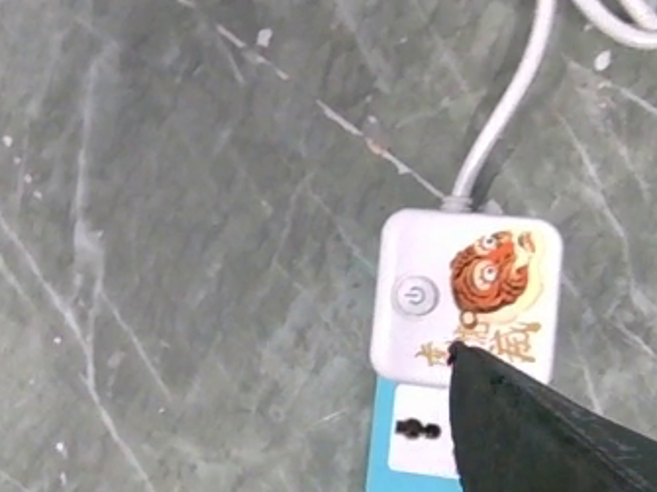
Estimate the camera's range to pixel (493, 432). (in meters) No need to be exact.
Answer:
0.13 m
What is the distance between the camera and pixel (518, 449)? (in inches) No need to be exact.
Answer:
5 in
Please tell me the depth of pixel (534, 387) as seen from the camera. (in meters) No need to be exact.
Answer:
0.12 m
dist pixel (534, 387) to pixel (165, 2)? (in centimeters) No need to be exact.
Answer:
31 cm
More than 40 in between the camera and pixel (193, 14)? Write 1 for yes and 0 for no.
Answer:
0
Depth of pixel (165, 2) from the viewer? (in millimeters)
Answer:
382 mm
